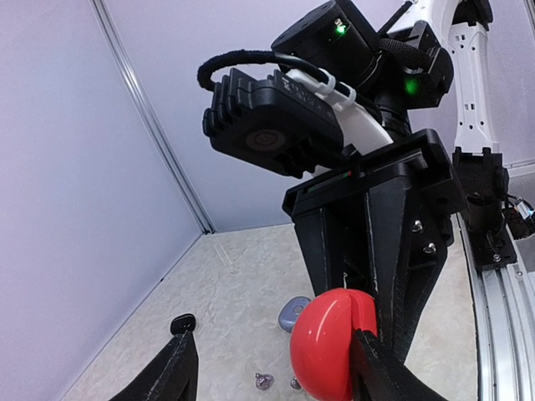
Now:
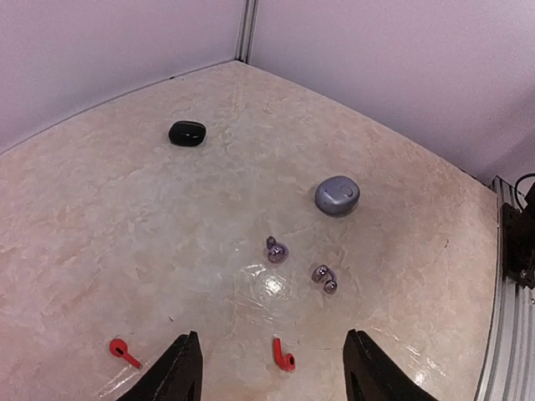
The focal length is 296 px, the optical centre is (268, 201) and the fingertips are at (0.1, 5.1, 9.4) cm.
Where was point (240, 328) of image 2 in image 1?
out of view
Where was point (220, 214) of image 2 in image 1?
[222, 373]
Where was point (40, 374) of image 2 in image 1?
out of view
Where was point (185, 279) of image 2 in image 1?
out of view
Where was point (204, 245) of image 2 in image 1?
[217, 399]
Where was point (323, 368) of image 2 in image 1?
out of view
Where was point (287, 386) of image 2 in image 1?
out of view
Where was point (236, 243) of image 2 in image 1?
[237, 388]
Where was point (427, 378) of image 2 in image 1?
out of view
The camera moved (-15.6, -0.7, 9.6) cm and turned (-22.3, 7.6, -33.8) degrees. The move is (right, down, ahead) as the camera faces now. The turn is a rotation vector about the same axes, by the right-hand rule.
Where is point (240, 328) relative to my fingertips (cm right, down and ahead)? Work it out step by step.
Same point in image 1: out of view, so can't triangulate
Depth by eye ~ 24.2 cm
Right of the camera ~ -2.5 cm
Down from the camera ~ 11.2 cm
From the fingertips = (right, down, depth) - fingertips = (-2.5, 11.2, 24.2) - (0.1, 5.1, 9.4) = (-2.6, 6.1, 14.8) cm
Would closing now pinch that exact spot? no
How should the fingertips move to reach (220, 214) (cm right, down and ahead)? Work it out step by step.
Same point in image 1: (222, 373)
Lens distortion: too large to triangulate
Depth by eye ~ 33.4 cm
Right of the camera = (x - centre x) * depth / focal length = (220 - 268) * 33.4 / 296 = -5.4 cm
Down from the camera = (y - centre y) * depth / focal length = (214 - 201) * 33.4 / 296 = 1.5 cm
From the fingertips = (right, down, depth) - fingertips = (-5.4, 1.5, 33.4) - (0.1, 5.1, 9.4) = (-5.5, -3.6, 24.0) cm
Would closing now pinch that exact spot? no
